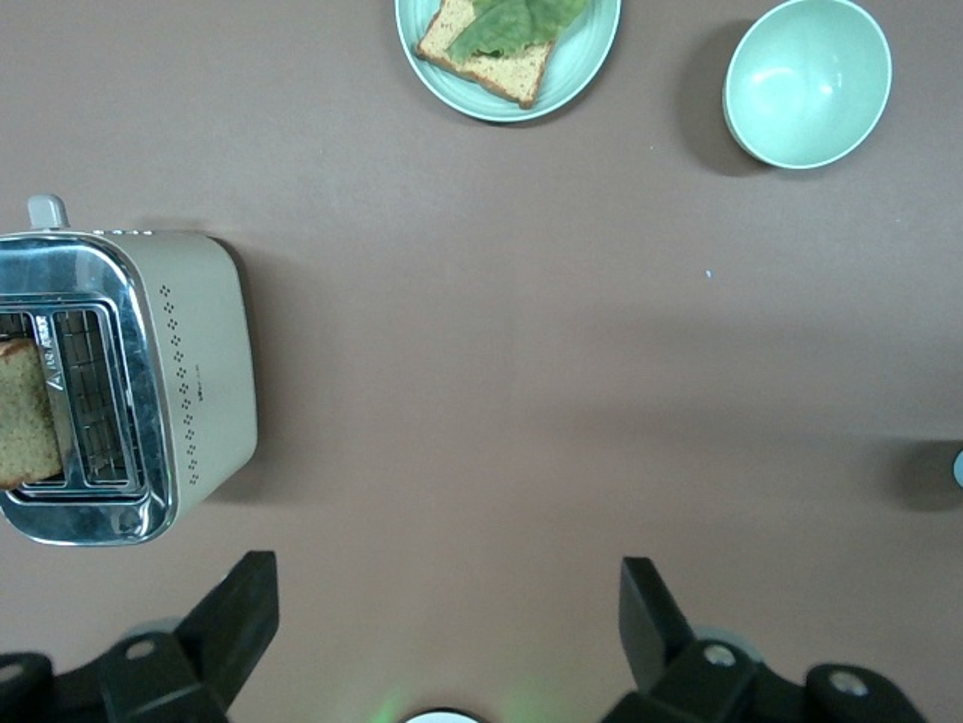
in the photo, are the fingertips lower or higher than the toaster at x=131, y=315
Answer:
Lower
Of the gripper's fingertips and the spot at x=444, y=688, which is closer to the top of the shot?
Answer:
The gripper's fingertips
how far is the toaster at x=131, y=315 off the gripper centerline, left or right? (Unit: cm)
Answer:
Left: 25.5 cm
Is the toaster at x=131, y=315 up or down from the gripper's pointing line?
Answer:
Up
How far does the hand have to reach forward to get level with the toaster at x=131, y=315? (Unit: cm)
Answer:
27.5 cm
